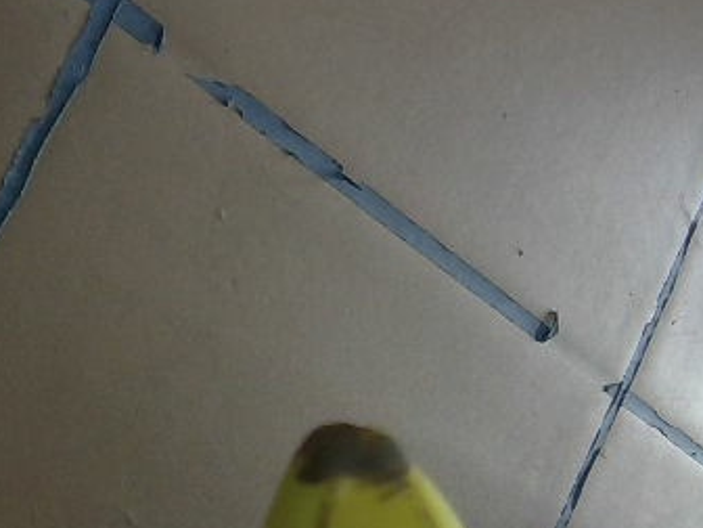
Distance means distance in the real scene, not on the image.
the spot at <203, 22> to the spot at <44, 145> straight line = 77 mm
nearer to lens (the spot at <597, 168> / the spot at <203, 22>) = the spot at <203, 22>
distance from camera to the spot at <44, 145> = 328 mm
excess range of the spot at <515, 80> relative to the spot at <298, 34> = 90 mm
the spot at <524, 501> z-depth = 548 mm
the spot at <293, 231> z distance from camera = 406 mm
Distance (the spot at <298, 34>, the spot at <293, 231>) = 79 mm
